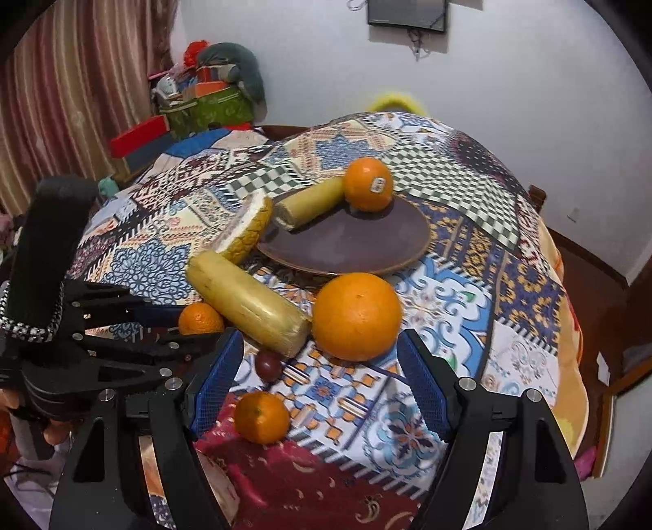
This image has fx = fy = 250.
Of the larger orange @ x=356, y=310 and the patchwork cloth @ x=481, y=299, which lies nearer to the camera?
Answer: larger orange
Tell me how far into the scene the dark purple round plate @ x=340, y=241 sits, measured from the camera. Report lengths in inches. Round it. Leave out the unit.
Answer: 10
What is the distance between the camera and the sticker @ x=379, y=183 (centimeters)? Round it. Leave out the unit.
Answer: 27
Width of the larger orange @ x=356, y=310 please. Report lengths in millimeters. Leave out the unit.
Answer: 58
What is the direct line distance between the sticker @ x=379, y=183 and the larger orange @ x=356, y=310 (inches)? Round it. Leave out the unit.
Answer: 7
